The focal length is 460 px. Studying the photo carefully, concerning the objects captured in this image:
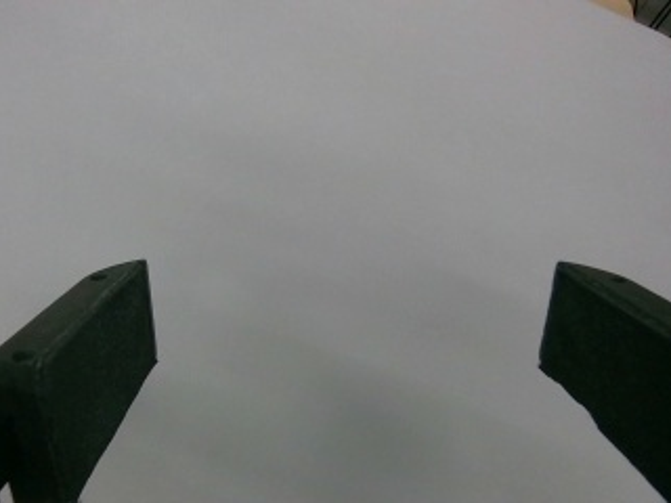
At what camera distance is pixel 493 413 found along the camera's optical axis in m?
0.14

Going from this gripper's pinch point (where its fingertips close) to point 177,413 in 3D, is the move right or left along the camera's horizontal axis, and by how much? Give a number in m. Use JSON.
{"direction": "left", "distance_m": 0.042}

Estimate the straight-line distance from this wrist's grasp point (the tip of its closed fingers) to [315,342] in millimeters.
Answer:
31

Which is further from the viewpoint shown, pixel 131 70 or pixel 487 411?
pixel 131 70

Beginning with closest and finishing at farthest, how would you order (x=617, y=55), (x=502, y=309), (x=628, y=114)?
(x=502, y=309), (x=628, y=114), (x=617, y=55)

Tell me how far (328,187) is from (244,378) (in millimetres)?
75

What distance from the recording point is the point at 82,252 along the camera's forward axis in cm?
12.7

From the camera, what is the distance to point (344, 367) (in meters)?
0.13

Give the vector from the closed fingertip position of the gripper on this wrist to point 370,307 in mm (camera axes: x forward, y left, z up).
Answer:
(33, -9, -11)

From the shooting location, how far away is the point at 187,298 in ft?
0.43

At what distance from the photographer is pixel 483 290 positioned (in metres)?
0.16

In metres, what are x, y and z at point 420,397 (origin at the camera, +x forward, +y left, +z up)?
(0.136, -0.025, -0.043)

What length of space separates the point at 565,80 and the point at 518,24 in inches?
1.83

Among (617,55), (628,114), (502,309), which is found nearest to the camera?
(502,309)

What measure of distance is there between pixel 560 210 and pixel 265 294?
0.434ft

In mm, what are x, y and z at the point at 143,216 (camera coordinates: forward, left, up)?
(139, 60, 11)

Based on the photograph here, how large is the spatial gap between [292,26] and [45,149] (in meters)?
0.12

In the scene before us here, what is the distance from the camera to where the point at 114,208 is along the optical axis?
0.14m

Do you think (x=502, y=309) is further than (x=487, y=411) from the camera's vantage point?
Yes

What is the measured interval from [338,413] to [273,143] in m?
0.10

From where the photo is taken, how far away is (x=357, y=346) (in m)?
0.14

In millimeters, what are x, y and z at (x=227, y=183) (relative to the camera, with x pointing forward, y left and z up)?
(154, 37, 23)

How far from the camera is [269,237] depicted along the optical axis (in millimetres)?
148

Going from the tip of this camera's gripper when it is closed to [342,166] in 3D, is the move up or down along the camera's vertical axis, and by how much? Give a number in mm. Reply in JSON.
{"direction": "up", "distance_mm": 39}

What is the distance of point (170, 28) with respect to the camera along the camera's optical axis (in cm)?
18.5

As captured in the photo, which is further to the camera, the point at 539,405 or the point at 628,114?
the point at 628,114

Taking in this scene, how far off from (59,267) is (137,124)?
0.195 feet
